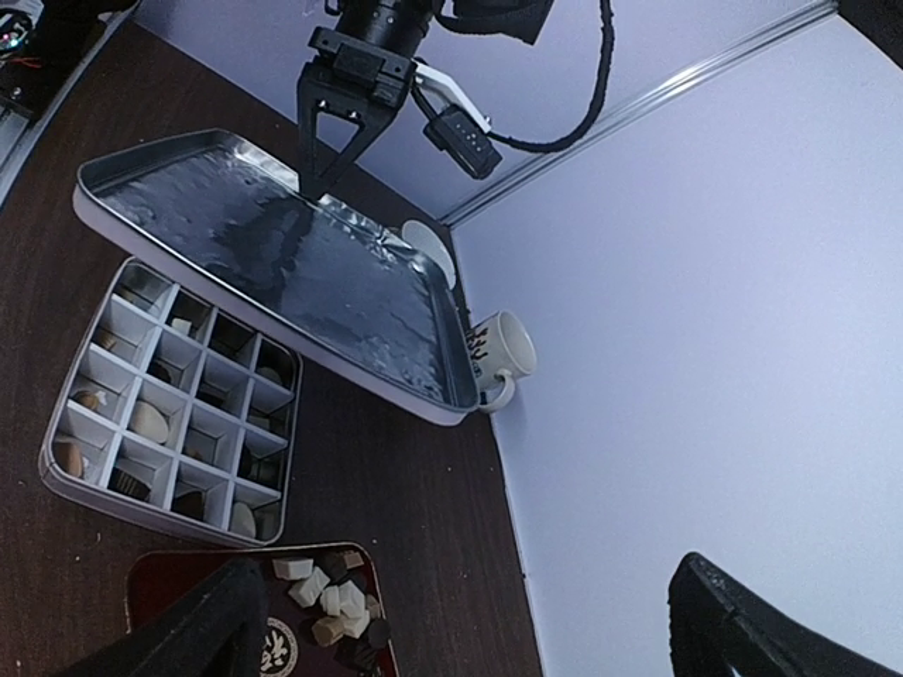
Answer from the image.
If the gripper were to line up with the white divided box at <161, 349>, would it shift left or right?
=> That's left.
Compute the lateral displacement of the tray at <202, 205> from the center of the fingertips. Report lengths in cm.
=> Best guess: 12cm to the left.
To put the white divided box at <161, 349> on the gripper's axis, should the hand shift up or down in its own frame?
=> Move down.
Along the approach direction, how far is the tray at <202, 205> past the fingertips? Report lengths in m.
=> Around 0.14m to go.
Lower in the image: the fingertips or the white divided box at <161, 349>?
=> In the image, the fingertips appear lower than the white divided box at <161, 349>.
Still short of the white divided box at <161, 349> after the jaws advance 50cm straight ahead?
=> No
